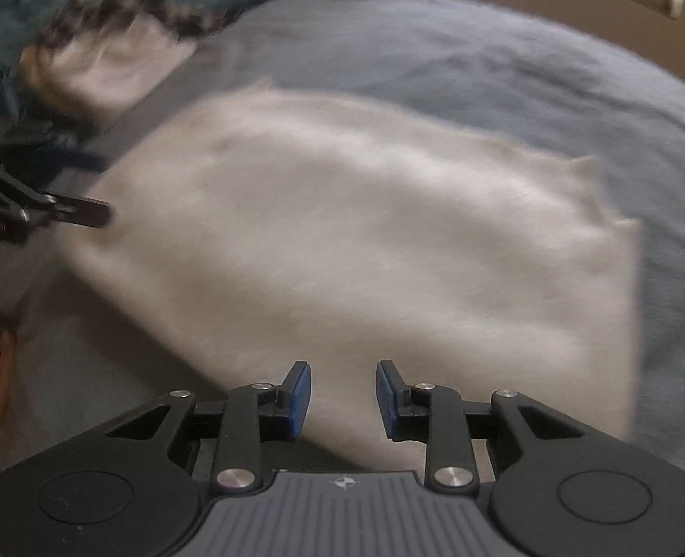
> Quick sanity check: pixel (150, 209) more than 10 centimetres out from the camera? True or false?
True.
